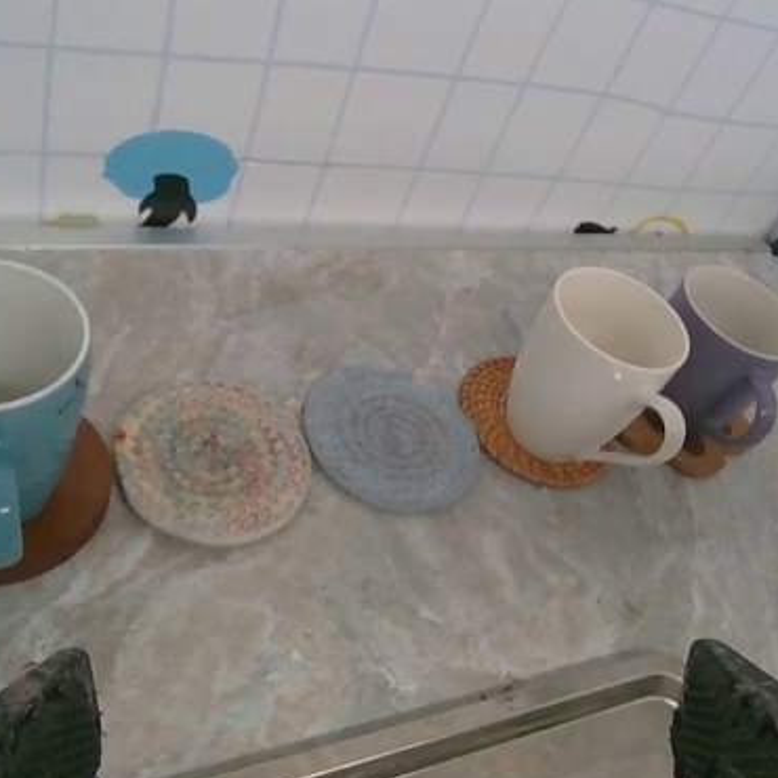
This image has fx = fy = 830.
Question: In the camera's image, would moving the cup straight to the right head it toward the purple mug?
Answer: yes

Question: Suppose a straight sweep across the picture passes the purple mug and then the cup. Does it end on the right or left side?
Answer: left

